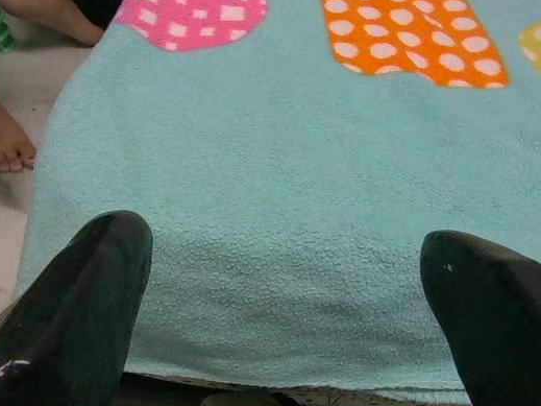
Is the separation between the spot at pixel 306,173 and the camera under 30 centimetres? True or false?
True.
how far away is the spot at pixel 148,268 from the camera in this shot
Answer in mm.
102 millimetres from the camera.
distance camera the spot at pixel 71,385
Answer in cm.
Depth: 6.1 centimetres.
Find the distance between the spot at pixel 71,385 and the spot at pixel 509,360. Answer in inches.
Just about 2.7 inches.
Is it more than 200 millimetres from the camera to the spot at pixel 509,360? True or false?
False.
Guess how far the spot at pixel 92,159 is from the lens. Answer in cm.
I'd estimate 21.0 centimetres.
